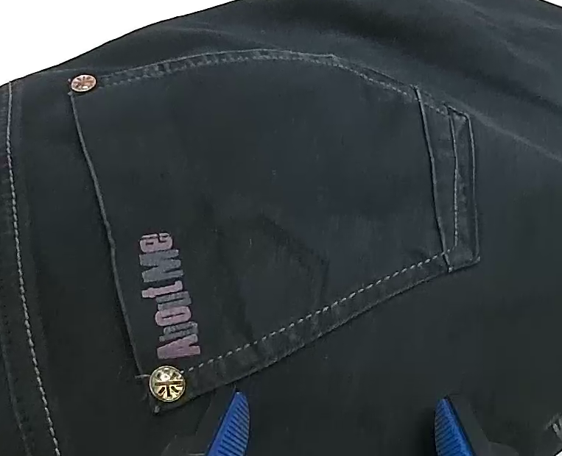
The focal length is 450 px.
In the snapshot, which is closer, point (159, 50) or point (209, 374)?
point (209, 374)

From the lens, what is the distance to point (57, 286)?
11.9cm

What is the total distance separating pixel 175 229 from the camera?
129 mm

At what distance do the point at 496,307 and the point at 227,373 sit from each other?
8.3cm

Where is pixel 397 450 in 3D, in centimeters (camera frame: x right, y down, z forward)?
(3.0, 5.9, 10.7)

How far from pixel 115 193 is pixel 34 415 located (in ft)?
0.225

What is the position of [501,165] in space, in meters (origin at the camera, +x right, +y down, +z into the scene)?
(0.079, -0.025, 0.151)

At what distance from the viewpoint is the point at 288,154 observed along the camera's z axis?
0.143m

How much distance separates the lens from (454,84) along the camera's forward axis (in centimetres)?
17.2

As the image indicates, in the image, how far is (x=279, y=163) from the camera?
0.464 ft

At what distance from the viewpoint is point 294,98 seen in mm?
153

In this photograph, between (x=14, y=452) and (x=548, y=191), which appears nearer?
(x=14, y=452)

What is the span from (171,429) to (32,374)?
4.1 cm

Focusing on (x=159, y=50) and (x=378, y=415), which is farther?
(x=159, y=50)

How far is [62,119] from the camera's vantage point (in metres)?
0.142

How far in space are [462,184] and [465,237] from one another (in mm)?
20

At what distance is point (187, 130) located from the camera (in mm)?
144

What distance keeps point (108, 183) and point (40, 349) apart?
0.054 m

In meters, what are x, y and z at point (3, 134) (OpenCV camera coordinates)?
(-0.098, -0.036, 0.136)

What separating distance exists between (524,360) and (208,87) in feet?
0.450

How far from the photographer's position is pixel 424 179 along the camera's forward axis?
5.72 inches
